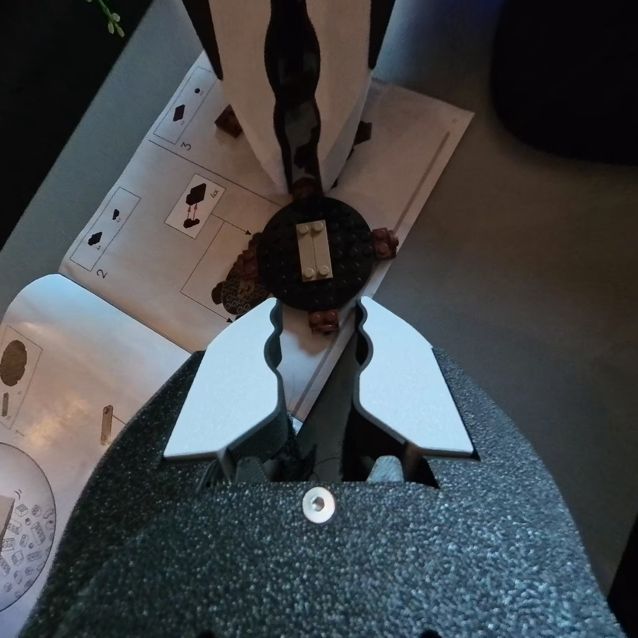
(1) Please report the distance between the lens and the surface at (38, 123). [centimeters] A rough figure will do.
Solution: 16 cm
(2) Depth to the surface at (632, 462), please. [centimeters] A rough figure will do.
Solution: 13 cm
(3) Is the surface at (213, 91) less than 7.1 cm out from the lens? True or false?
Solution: false
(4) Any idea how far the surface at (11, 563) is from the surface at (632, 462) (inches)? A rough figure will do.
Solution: 13 in
